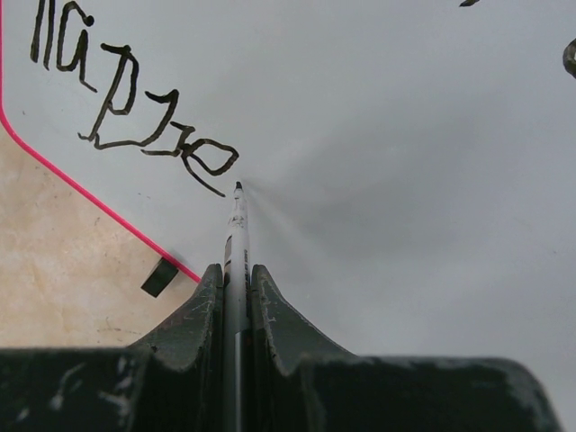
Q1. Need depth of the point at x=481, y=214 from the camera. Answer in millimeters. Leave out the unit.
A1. 161

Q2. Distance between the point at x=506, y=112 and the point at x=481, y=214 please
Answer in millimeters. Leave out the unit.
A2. 43

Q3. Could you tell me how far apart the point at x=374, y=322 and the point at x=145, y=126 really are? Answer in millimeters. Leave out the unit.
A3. 163

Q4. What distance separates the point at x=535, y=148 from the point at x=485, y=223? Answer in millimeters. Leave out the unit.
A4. 35

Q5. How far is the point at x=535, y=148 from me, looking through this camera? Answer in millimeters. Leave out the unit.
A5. 140

